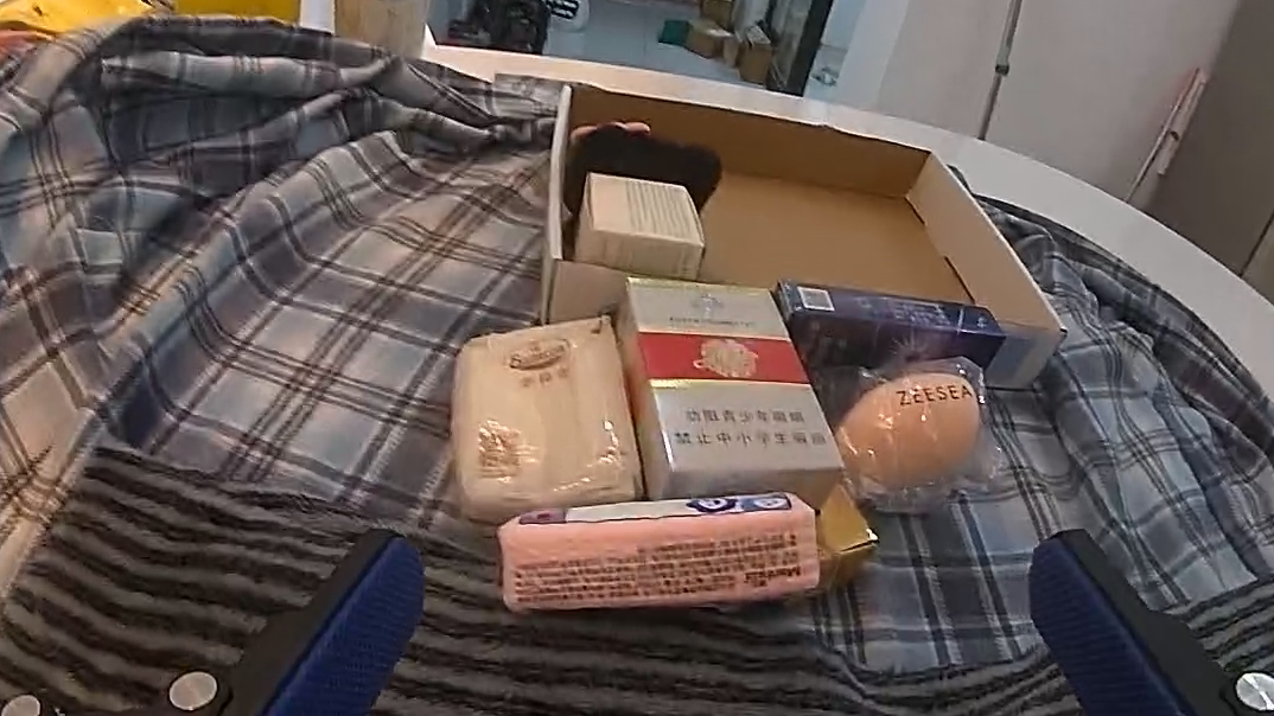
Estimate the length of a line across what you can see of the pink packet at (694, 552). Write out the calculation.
True span ~ 7.2 cm
Edge pixels: (500, 566), (819, 544)
Apparent span = sqrt((819 - 500)**2 + (566 - 544)**2) = 320 px
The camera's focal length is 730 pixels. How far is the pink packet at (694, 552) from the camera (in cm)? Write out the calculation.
Distance from the camera = focal length * true span / apparent span = 730 * 7.2 / 320 = 16.4 cm
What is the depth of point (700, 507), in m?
0.165
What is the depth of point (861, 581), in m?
0.231
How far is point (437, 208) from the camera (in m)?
0.336
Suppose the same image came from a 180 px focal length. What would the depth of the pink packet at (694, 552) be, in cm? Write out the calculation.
Distance from the camera = focal length * true span / apparent span = 180 * 7.2 / 320 = 4.0 cm
